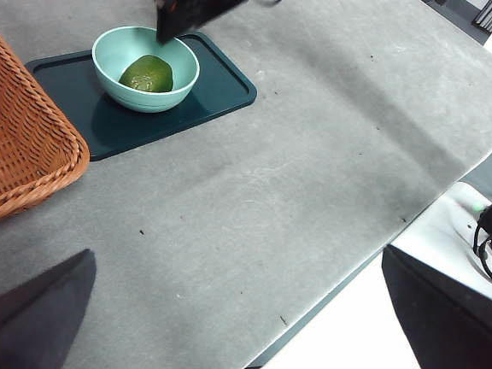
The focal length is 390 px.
1. I need to center on the avocado seen at (148,73). Shift left or right? Reply in plain English.
Left!
2. how about the avocado seen at (148,73), up or down from the tool axis in the gripper cam? Reply in plain English.
Up.
3. what's the forward distance to the avocado seen at (148,73) from the fingertips along the approach axis
No need to be exact. Reply in plain English.
Approx. 14 inches.
